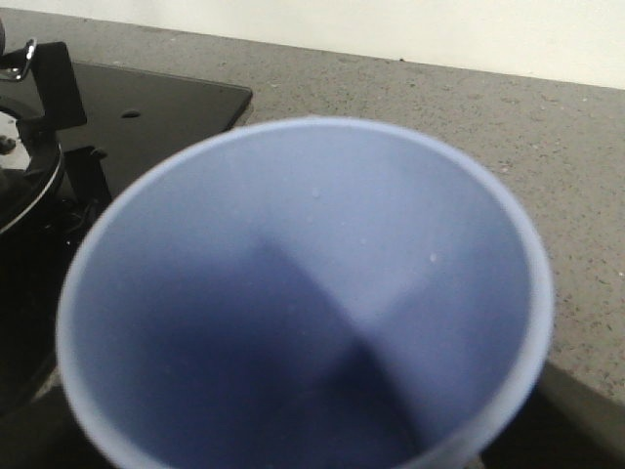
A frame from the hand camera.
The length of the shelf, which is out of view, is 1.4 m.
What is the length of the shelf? The shelf is 1.4 m long.
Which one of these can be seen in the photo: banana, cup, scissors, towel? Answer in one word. Cup
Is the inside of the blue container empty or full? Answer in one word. Empty
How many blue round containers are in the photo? There is one blue round container.
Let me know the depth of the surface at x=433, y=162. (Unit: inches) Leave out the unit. 3.6
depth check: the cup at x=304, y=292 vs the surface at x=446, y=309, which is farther cup at x=304, y=292
